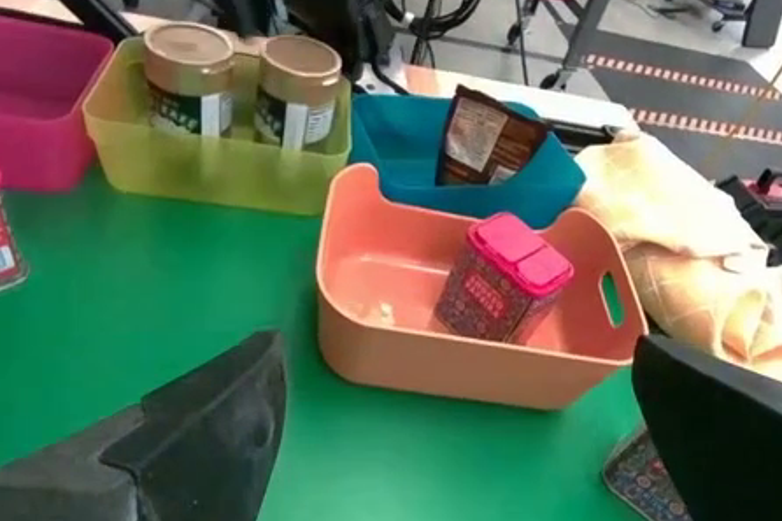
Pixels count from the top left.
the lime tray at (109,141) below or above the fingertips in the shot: above
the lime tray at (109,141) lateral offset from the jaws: left by 22.5 cm
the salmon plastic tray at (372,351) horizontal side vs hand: left
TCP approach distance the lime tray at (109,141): 29.8 cm
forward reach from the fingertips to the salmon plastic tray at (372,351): 18.6 cm
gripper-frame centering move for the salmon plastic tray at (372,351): left by 3.6 cm, down by 10.7 cm
